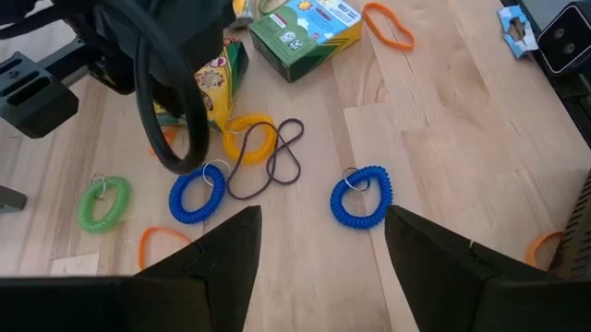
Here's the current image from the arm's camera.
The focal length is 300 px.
* **closer to camera (the spot at pixel (x=502, y=107) vs the spot at pixel (x=79, y=57)):** spot at pixel (x=79, y=57)
* **sensor-to-spot at pixel (x=350, y=150) distance (cm):** 27.0
* **distance camera to the spot at pixel (x=433, y=128) (cm):** 27.1
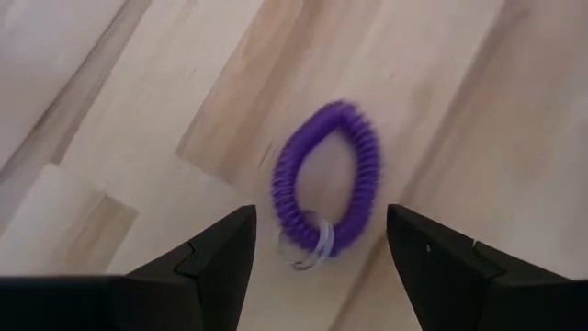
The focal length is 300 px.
* **sensor-to-spot at pixel (x=503, y=169) distance (cm):** 12.3
* **distance camera to the spot at pixel (x=340, y=268) (cm):** 12.1
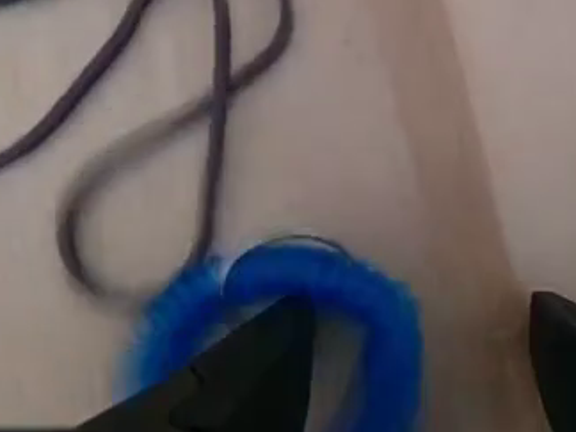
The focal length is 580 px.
* **sensor-to-spot at pixel (x=47, y=164) distance (cm):** 11.8
* **distance camera to the spot at pixel (x=272, y=25) (cm):** 11.3
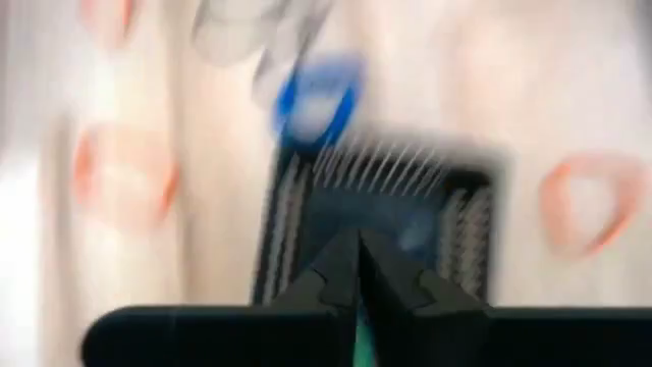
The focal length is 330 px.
* **sensor-to-spot at pixel (x=77, y=63) distance (cm):** 21.9
* **distance camera to the spot at pixel (x=539, y=151) (cm):** 21.1
